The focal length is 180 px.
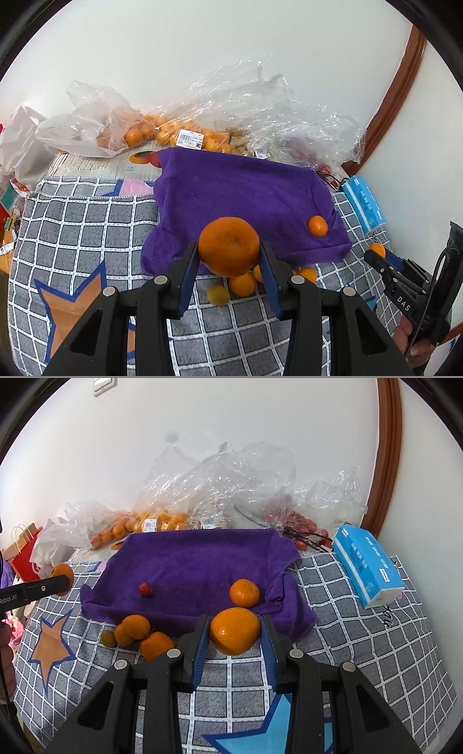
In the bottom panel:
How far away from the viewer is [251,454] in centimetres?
22.8

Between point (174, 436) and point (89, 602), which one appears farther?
point (174, 436)

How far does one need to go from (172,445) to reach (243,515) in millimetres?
214

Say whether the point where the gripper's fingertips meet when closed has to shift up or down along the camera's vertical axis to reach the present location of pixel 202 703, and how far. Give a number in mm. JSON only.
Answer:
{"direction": "down", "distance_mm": 111}

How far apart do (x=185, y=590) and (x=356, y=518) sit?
549mm

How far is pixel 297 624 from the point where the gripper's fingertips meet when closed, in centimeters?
12.0

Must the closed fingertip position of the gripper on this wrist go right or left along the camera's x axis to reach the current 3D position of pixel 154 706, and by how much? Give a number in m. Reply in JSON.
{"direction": "left", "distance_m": 0.029}

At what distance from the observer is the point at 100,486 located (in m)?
0.394

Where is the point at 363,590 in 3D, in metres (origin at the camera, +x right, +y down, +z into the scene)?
(0.209, 0.025, 0.235)

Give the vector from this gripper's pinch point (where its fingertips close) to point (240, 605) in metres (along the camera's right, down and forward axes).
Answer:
(0.005, 0.006, 0.117)

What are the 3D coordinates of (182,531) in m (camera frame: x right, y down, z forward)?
(-0.111, -0.089, 0.354)

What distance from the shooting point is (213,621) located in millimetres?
110

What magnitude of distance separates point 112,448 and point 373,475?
2.539ft

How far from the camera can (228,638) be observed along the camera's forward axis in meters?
0.101

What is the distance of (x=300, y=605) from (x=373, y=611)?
0.147 m

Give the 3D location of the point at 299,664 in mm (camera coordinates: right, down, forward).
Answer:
(29, 40, 70)

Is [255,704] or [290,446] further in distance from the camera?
[290,446]

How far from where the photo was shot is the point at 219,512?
1.151 ft

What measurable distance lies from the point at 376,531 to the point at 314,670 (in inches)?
23.21

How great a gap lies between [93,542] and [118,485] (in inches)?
7.48

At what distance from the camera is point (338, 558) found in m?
0.308

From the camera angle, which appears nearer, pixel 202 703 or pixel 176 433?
pixel 202 703

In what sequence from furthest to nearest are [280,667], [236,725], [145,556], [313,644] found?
[145,556]
[313,644]
[236,725]
[280,667]

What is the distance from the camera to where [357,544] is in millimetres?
257

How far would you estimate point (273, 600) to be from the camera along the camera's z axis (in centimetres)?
24.4

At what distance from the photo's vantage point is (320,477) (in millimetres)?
393

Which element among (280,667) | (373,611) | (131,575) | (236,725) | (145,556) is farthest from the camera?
(145,556)
